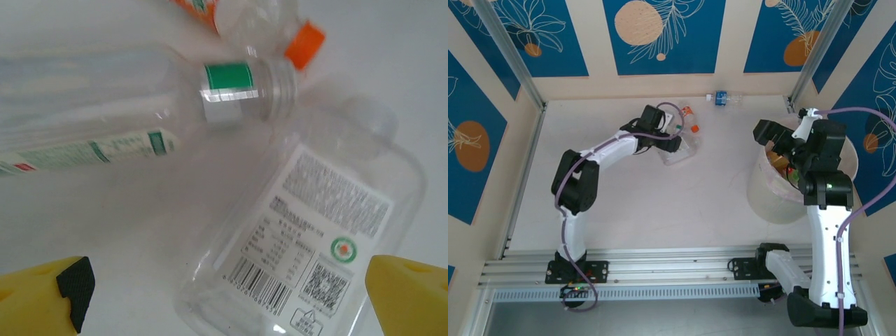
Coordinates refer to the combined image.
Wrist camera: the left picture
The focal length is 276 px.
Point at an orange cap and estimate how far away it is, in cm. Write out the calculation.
Pixel: (306, 43)
Opposite edges: (293, 38), (315, 55)
Size in the image = √((315 − 293)² + (55 − 38)²) = 28 px
Physical size ≈ 1.9 cm
Depth = focal length × physical size / size in the image = 276 × 1.9 / 28 = 18.7 cm
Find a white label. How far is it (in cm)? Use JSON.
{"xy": [315, 238], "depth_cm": 13.7}
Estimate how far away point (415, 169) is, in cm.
20.1
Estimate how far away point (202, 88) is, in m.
0.160
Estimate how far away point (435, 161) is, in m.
0.203
